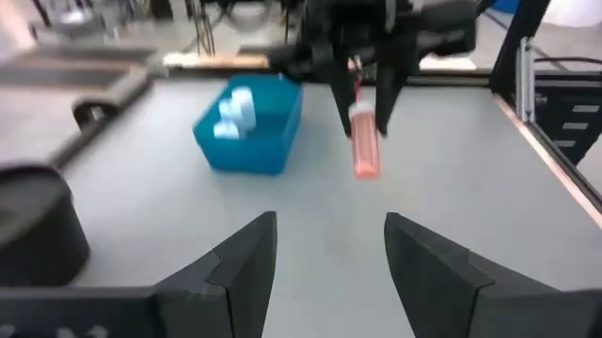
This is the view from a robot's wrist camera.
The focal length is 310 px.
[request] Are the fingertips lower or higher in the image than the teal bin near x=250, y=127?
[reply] lower
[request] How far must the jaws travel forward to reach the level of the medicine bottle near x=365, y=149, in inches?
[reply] 5.7 in
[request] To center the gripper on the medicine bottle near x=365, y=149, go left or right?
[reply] right
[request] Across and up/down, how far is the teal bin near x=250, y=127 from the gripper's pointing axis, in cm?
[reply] left by 9.9 cm and down by 4.7 cm
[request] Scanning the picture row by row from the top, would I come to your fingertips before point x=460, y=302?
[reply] yes
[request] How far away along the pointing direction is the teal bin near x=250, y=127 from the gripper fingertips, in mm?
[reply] 403 mm
